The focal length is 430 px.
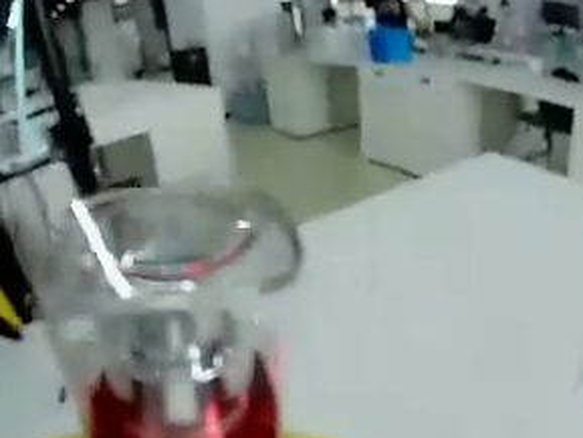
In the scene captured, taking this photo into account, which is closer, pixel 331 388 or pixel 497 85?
pixel 331 388

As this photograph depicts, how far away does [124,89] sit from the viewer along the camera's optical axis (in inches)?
101.55

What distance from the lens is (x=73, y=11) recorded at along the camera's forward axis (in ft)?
14.25

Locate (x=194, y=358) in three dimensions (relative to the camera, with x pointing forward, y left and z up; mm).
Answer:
(65, 15, -23)

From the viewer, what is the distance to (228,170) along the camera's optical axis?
2.14 meters

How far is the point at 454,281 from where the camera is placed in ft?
1.59

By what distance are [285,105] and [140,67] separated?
2.43m

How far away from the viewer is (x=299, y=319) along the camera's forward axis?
435mm

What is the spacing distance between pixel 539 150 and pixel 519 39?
2805mm

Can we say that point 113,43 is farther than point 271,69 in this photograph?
Yes

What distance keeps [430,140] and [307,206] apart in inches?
37.33

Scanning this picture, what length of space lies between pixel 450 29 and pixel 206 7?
3.19m

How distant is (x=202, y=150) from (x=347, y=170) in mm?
1290

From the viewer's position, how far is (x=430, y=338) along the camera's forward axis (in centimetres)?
40.0

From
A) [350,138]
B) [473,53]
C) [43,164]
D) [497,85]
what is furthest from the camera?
[473,53]

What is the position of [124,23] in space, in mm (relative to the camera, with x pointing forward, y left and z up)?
(4692, 1998, 2563)

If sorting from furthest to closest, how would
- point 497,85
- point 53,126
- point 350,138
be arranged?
point 350,138 > point 497,85 > point 53,126

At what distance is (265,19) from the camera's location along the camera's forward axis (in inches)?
153.18

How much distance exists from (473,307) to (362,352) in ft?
0.49

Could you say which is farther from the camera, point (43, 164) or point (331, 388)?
point (43, 164)

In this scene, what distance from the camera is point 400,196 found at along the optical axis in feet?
2.36

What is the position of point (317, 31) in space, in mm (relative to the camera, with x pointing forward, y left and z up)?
(3353, -286, 1583)

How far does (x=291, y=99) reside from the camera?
3.71 m
